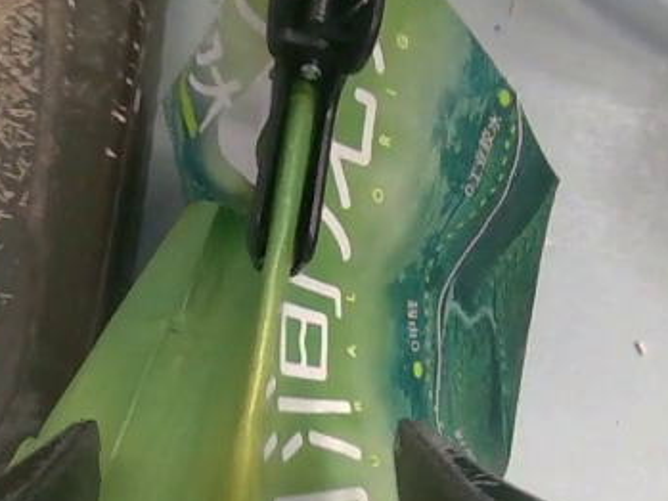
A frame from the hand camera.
**Could you check if the spot at (450, 64) is closer to the camera than 0.1 metres? Reply YES or NO.**
NO

**how far past the spot at (200, 473) is the spot at (492, 178), depth-wise
Answer in metres.**
0.074 metres

**Q: distance between the spot at (200, 473) and the spot at (450, 64) in metres?**
0.128 metres

**Distance between the spot at (492, 178) and the spot at (372, 173) please
Answer in metres.**
0.054 metres

**Which one's nearer, the spot at (469, 329) or the spot at (293, 39)?**
the spot at (293, 39)

**Find the distance between the spot at (222, 215) and the spot at (469, 329). Answer in metres.**
0.091 metres

